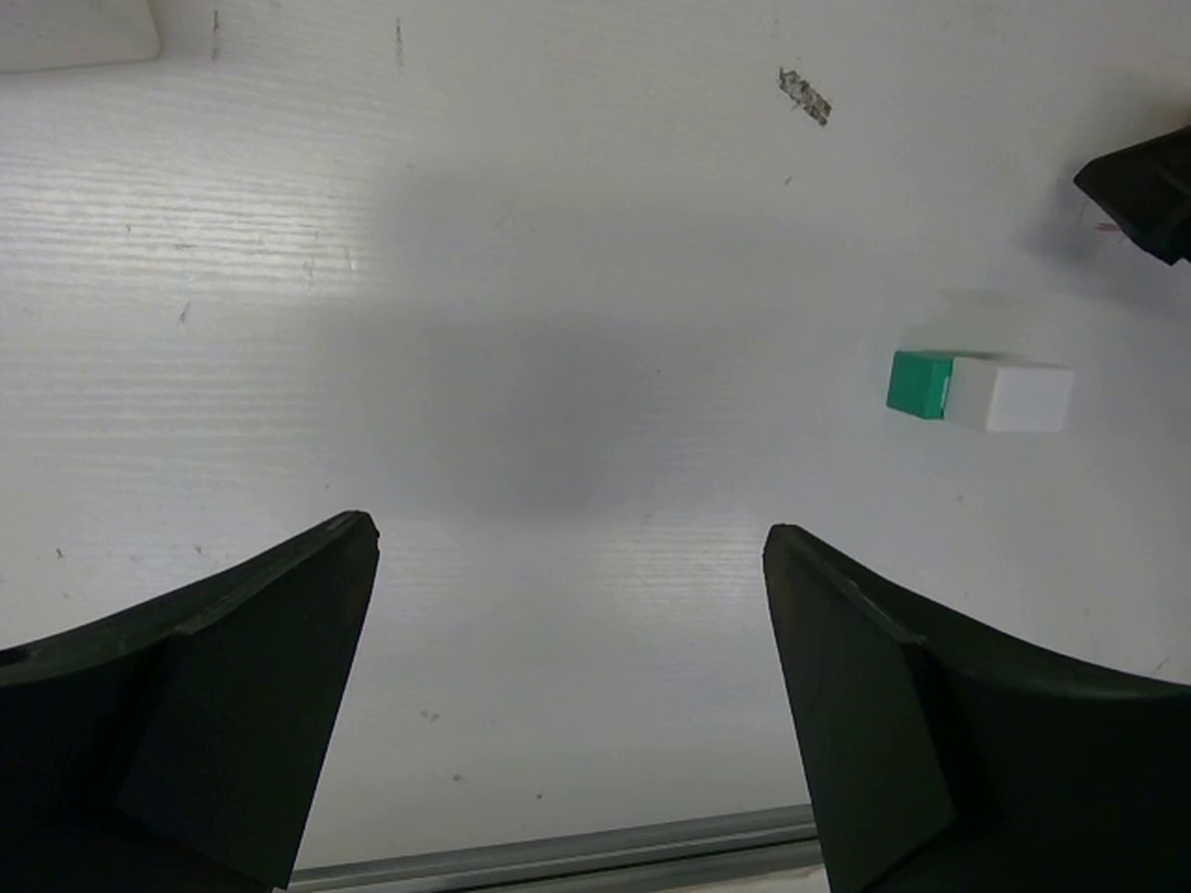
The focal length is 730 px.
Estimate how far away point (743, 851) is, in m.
0.431
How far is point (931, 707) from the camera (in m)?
0.076
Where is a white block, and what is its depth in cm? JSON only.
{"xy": [998, 395], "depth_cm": 32.3}
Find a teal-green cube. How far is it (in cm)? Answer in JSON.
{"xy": [920, 380], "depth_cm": 35.6}
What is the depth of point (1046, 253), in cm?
37.9
